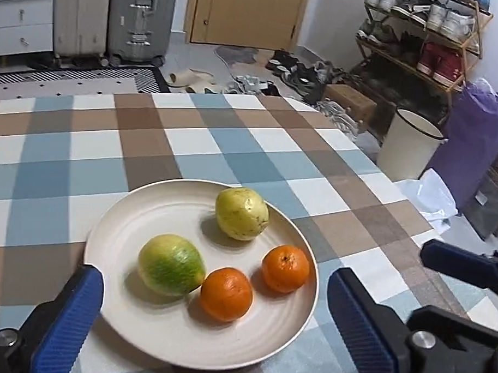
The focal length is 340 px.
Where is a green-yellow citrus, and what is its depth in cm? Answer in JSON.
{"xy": [171, 264], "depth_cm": 23.5}
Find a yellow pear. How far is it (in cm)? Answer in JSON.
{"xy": [242, 206], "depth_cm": 29.7}
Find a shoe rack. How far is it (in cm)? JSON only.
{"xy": [426, 23], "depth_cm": 118.5}
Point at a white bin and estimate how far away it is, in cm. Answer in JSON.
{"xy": [410, 143], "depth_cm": 118.4}
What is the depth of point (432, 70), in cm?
125.4
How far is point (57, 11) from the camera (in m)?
1.451
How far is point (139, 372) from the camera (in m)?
0.207
